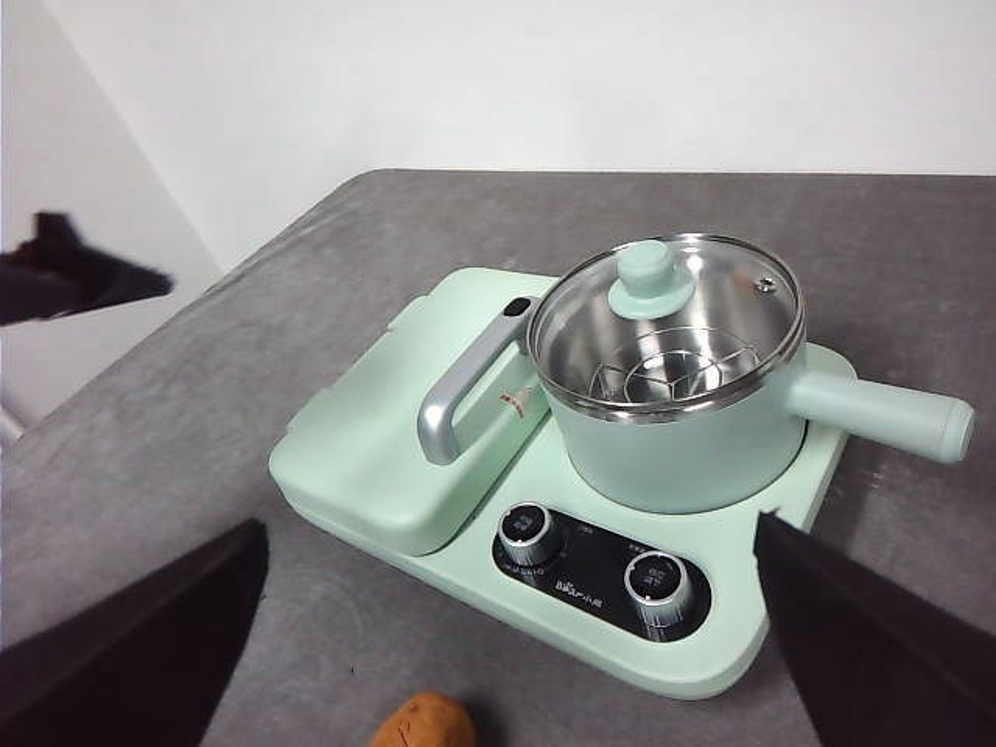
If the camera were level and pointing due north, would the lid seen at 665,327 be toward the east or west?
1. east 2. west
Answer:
1
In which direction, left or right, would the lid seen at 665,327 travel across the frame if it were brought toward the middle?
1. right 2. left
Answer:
2
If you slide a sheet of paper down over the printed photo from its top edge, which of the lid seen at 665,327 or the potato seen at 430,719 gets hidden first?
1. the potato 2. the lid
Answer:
2
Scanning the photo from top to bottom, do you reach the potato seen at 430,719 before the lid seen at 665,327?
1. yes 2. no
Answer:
2
